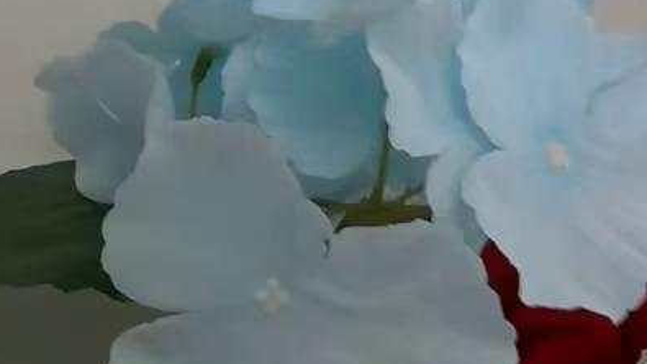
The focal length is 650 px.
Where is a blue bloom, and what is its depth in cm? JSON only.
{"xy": [266, 315], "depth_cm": 9.7}
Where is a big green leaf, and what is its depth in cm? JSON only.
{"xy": [41, 223], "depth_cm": 12.8}
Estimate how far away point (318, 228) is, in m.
0.095
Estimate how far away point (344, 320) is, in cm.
9.7
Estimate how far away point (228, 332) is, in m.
0.097
